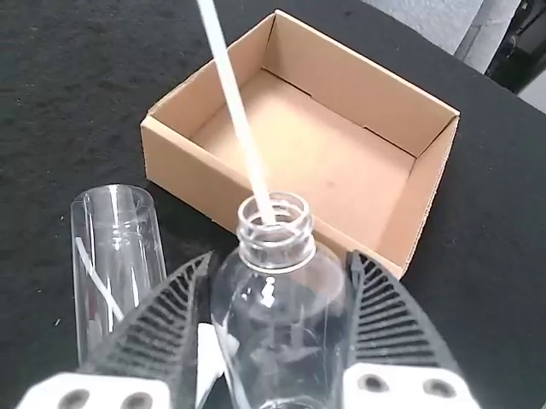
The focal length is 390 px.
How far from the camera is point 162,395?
74 mm

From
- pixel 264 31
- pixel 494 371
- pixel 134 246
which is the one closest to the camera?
pixel 134 246

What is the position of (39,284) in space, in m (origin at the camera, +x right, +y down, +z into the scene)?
(-0.121, 0.044, 0.205)

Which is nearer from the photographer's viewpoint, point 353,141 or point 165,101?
point 165,101

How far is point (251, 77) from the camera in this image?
315 mm

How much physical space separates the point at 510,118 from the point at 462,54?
9.37 inches

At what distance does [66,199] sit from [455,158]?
0.963ft

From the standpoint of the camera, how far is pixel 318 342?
0.11 meters

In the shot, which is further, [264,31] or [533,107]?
[533,107]

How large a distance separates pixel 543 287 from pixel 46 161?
346mm

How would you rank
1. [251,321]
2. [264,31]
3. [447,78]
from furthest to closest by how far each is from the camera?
[447,78]
[264,31]
[251,321]

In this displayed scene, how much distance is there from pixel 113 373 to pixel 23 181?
0.641 ft

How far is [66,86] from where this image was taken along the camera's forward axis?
275 mm

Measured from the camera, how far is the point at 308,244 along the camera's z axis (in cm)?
10.5

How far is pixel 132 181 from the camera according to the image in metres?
0.25

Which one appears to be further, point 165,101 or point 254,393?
point 165,101

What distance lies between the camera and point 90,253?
0.19m

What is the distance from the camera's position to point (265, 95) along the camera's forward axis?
0.31 m

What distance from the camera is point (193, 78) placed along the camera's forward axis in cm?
23.3

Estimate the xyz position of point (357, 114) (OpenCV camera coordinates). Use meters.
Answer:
(0.072, -0.069, 0.313)

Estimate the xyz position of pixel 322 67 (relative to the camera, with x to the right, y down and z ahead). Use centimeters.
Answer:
(4.2, -10.3, 30.3)

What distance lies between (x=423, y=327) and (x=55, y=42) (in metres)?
0.32

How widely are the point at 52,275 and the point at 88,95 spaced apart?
0.13 meters
